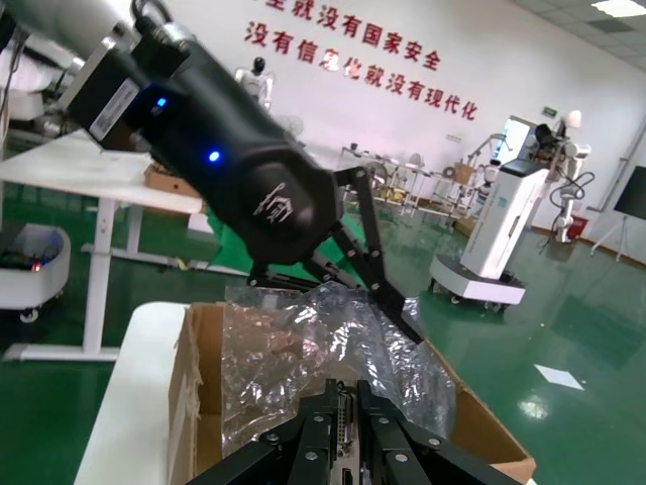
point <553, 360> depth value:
2714 mm
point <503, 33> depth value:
5725 mm
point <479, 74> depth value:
5828 mm
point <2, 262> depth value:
1574 mm
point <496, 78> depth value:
5894 mm
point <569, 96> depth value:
6224 mm
